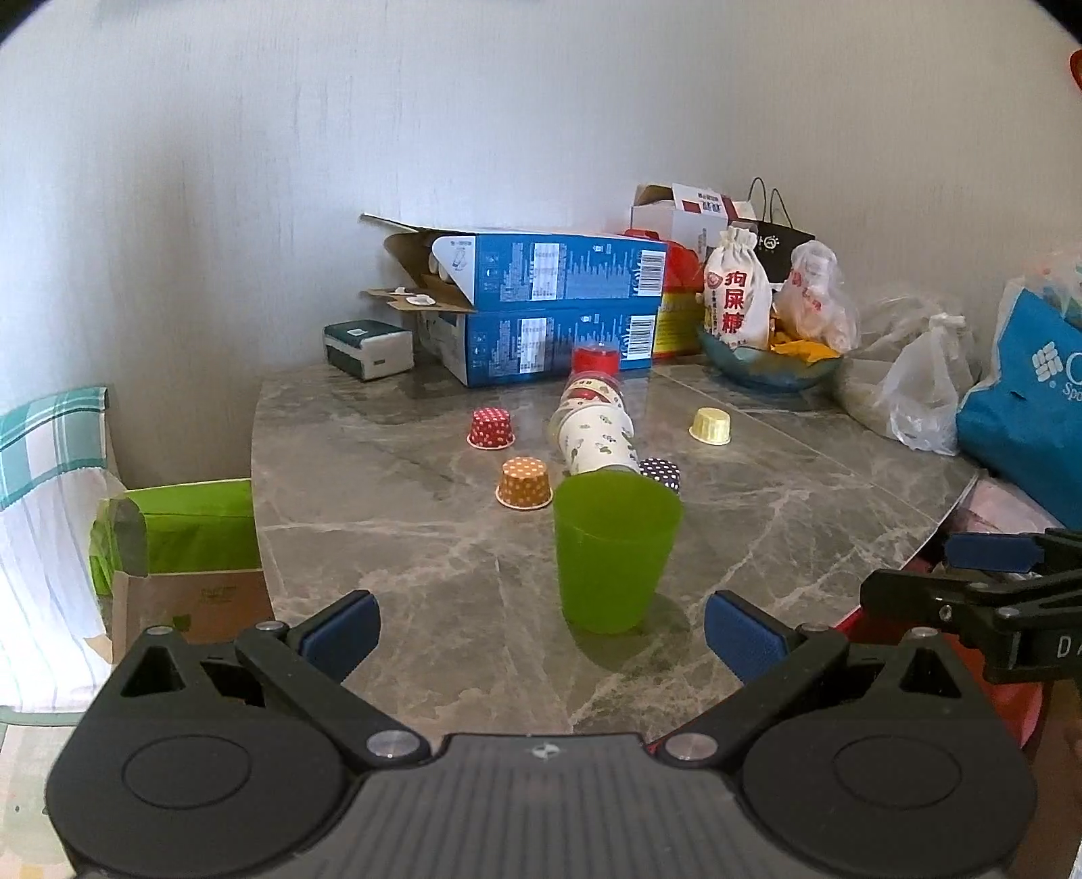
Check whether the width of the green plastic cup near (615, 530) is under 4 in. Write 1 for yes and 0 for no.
1

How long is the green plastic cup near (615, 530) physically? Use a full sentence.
The longest measurement of the green plastic cup near (615, 530) is around 3.9 in.

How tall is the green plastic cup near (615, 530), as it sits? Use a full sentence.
In this pose, the height of the green plastic cup near (615, 530) is 3.2 in.

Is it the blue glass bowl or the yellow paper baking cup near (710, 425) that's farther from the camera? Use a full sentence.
Measured from the camera, the farther of the blue glass bowl and the yellow paper baking cup near (710, 425) is the blue glass bowl.

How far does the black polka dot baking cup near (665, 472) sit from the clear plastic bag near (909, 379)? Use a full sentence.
The 3D distance between the clear plastic bag near (909, 379) and the black polka dot baking cup near (665, 472) comes to 19.0 in.

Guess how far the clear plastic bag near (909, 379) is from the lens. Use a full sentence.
The picture puts the clear plastic bag near (909, 379) at a depth of 22.9 in.

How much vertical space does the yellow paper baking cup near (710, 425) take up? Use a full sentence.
In this pose, the height of the yellow paper baking cup near (710, 425) is 1.1 in.

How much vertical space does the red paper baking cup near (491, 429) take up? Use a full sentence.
In this pose, the height of the red paper baking cup near (491, 429) is 1.1 in.

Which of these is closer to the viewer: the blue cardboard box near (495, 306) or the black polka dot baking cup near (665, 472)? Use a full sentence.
In the comparison between the blue cardboard box near (495, 306) and the black polka dot baking cup near (665, 472), the closer to the camera is the black polka dot baking cup.

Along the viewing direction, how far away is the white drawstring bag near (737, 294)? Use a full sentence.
The white drawstring bag near (737, 294) appears at a camera distance of 25.7 in.

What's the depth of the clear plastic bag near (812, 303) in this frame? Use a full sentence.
The estimated depth of the clear plastic bag near (812, 303) from the camera is 25.0 in.

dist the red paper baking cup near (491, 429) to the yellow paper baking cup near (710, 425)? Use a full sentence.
A string stretched from the red paper baking cup near (491, 429) to the yellow paper baking cup near (710, 425) would measure 9.4 in.

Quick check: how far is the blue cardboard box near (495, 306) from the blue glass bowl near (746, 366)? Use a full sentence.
The 3D distance between the blue cardboard box near (495, 306) and the blue glass bowl near (746, 366) comes to 14.3 in.

